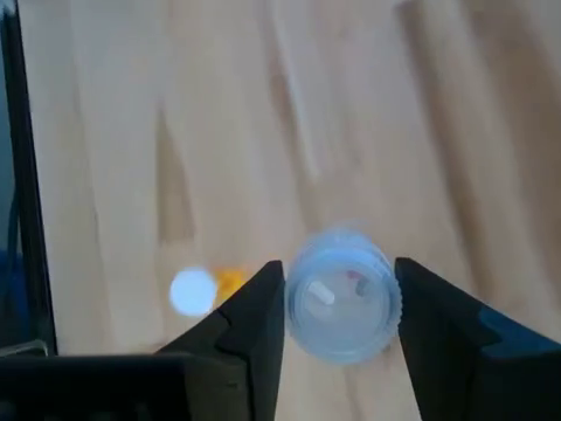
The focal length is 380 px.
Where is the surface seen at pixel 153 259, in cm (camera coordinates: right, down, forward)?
(-9.5, 3.7, 29.2)

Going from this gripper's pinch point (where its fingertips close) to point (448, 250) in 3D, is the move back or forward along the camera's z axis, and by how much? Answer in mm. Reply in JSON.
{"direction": "forward", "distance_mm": 132}

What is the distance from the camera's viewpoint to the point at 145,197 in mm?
300

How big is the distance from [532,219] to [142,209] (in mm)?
275

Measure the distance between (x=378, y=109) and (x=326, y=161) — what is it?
51mm

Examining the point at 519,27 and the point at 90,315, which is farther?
the point at 90,315

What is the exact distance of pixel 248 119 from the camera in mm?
285

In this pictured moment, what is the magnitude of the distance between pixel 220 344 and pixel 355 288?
4.4 centimetres

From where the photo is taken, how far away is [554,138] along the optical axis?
231 mm

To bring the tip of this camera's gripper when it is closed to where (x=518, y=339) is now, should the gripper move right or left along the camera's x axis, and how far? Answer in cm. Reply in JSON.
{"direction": "right", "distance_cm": 2.2}

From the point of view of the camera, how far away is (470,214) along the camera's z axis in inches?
9.41

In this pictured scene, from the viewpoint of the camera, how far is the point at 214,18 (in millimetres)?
302

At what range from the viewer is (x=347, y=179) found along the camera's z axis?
262 mm

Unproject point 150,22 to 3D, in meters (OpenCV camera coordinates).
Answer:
(-0.107, -0.154, 0.316)

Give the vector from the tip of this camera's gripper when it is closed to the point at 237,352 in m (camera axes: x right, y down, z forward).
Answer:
(-0.024, 0.003, -0.049)

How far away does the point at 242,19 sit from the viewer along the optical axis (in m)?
0.295

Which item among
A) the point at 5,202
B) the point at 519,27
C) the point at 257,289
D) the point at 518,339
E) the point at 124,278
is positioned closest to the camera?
the point at 518,339

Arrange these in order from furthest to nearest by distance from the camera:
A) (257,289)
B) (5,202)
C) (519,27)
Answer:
(5,202)
(519,27)
(257,289)

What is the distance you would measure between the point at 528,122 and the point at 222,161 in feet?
0.695

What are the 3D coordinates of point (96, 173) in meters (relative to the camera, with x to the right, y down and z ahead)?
(-0.148, -0.030, 0.313)

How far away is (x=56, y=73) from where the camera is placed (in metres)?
0.334

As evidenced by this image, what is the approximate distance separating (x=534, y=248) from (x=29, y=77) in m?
0.418

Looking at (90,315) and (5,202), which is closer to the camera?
(90,315)

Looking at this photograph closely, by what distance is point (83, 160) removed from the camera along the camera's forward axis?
31.7cm

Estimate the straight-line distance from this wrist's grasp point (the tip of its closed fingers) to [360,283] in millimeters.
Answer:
14

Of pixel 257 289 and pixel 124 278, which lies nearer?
pixel 257 289

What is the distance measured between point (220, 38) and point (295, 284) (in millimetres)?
258
